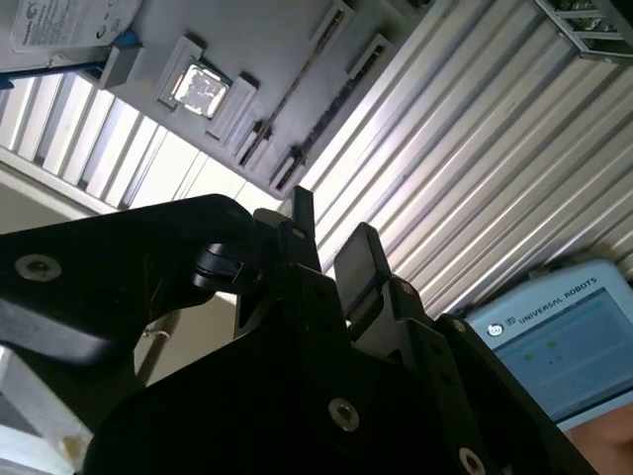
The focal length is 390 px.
Could you estimate how far pixel (x=60, y=97) is from the camera? 321mm.
Could you estimate how far pixel (x=180, y=258) is from the camera? 93mm.
Could you estimate how far pixel (x=604, y=290) is from the camera? 375mm.
Could you estimate how far pixel (x=370, y=171) is from the camera? 351mm.
